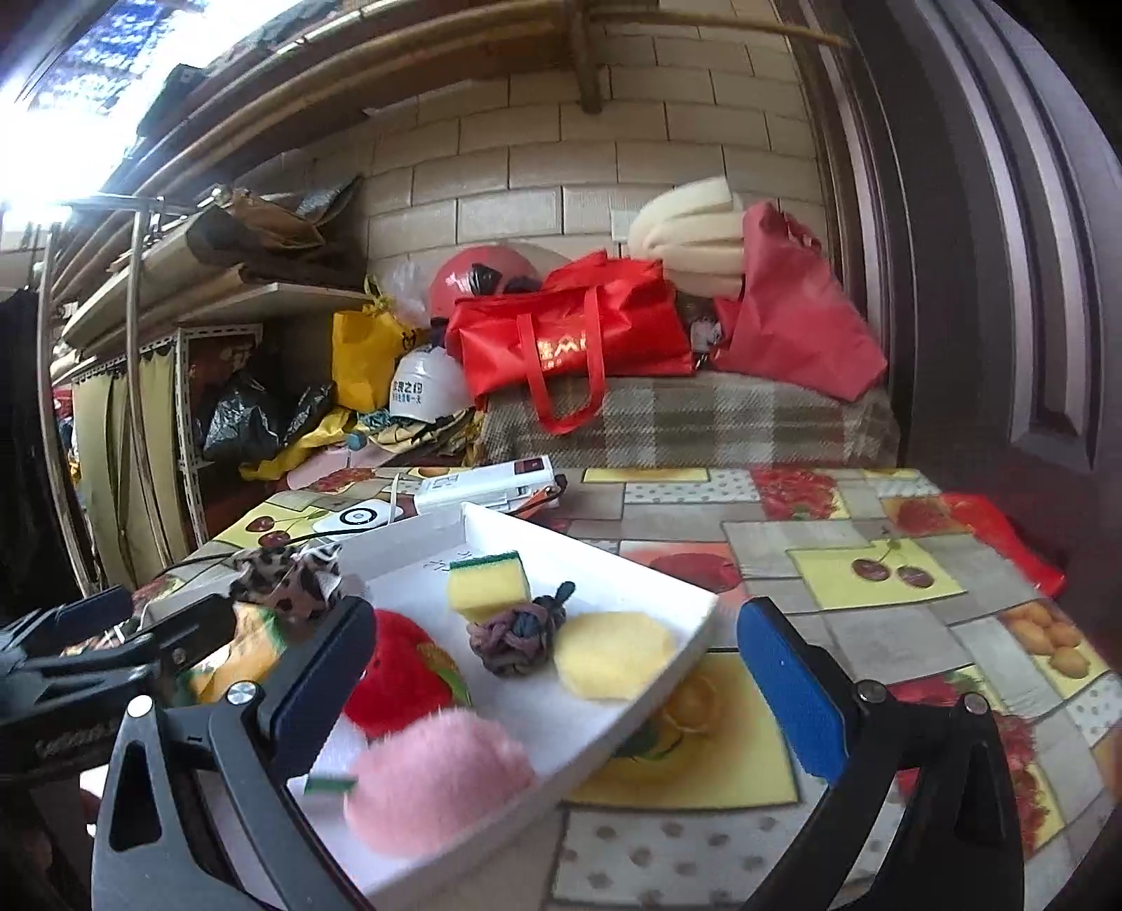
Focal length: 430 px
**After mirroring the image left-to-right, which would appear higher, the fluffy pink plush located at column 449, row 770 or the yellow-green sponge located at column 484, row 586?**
the yellow-green sponge

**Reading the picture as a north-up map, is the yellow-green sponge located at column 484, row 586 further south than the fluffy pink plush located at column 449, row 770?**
no

